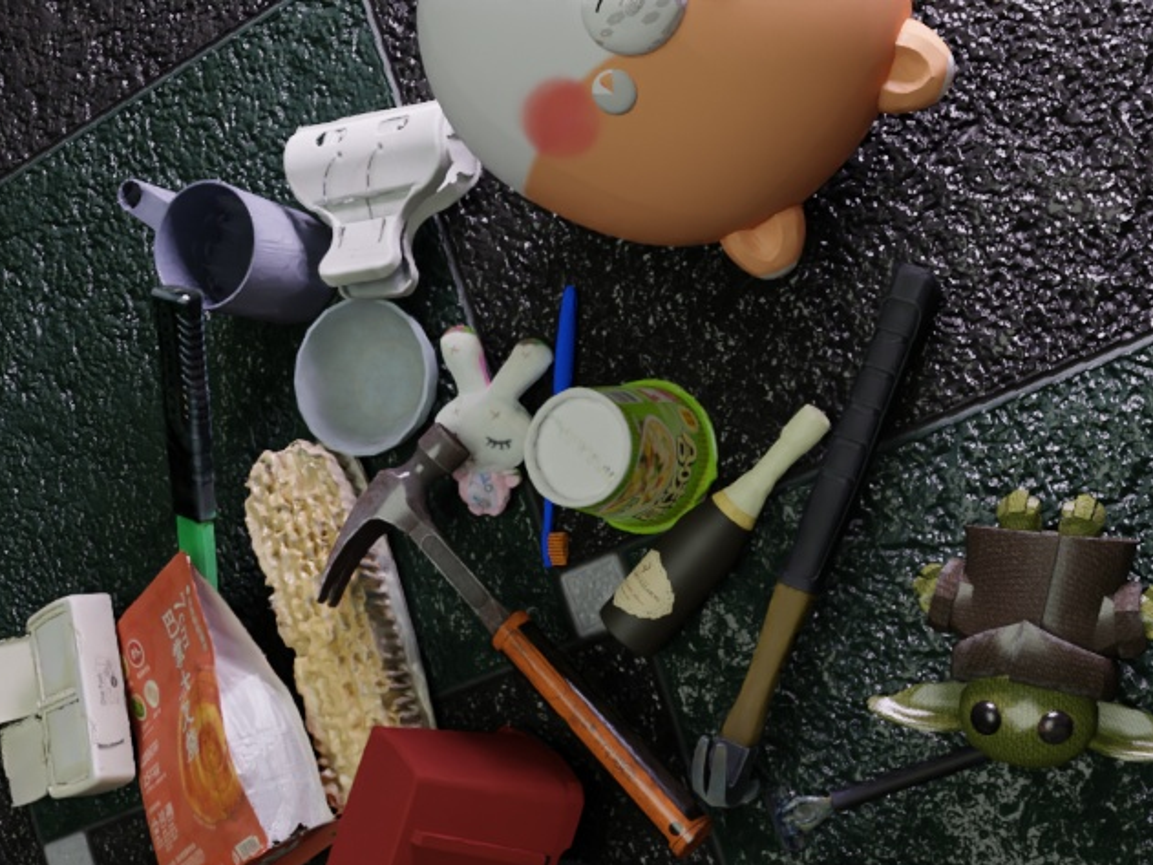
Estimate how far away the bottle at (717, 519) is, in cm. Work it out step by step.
Opposite edges: (819, 408), (619, 643)
Physical size parallel to the image plane ≈ 18.9 cm
Size in the image = √((819 - 619)² + (643 - 408)²) = 309 px
Focal length ≈ 1680 px
Depth = focal length · physical size / size in the image = 1680 · 18.9 / 309 = 102.8 cm
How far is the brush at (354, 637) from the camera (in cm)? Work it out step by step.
Opposite edges: (262, 454), (357, 772)
Physical size parallel to the image plane ≈ 22.8 cm
Size in the image = √((357 - 262)² + (772 - 454)²) = 332 px
Depth = focal length · physical size / size in the image = 1680 · 22.8 / 332 = 115.4 cm
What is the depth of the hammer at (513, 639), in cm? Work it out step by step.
Opposite edges: (329, 554), (711, 826)
Physical size parallel to the image plane ≈ 29.3 cm
Size in the image = √((711 - 329)² + (826 - 554)²) = 469 px
Depth = focal length · physical size / size in the image = 1680 · 29.3 / 469 = 105.0 cm
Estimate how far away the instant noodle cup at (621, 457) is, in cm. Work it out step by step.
Opposite edges: (524, 456), (717, 456)
Physical size parallel to the image plane ≈ 11.8 cm
Size in the image = 717 - 524 = 193 px
Depth = focal length · physical size / size in the image = 1680 · 11.8 / 193 = 102.7 cm
